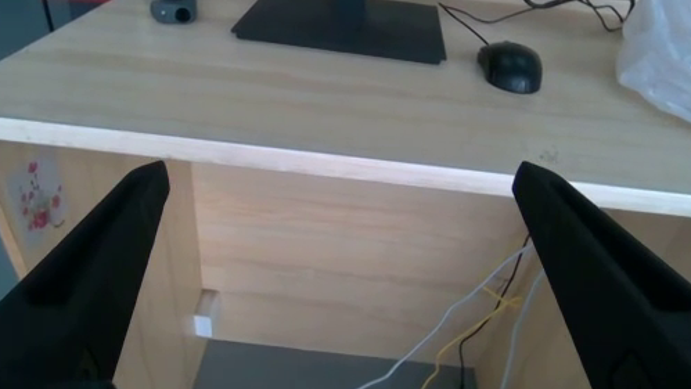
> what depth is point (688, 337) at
7.9 cm
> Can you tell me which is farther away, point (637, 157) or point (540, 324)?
Point (540, 324)
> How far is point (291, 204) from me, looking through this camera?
94.5 cm
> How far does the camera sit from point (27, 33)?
230.6 cm
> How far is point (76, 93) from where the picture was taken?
34.2 cm
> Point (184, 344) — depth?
102.2 cm
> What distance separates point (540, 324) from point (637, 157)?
68.3 cm
